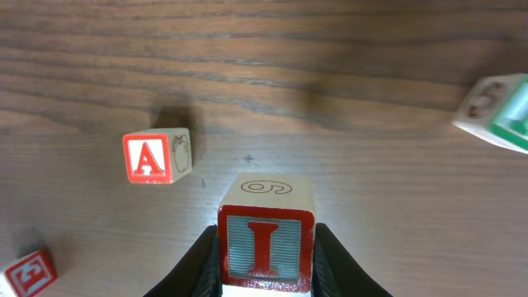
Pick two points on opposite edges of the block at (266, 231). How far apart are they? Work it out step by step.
True size ≈ 2.9 cm
Endpoints: (218, 228), (314, 235)
Size in pixels = √((314 − 218)² + (235 − 228)²) = 96 px
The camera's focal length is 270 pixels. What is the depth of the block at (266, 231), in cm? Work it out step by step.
Distance from the camera = focal length × true size / size in pixels = 270 × 2.9 / 96 = 8.2 cm
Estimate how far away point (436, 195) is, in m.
0.165
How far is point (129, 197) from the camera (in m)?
0.202
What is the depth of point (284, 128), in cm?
17.3
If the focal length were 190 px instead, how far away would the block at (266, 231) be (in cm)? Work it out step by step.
Distance from the camera = focal length × true size / size in pixels = 190 × 2.9 / 96 = 5.7 cm
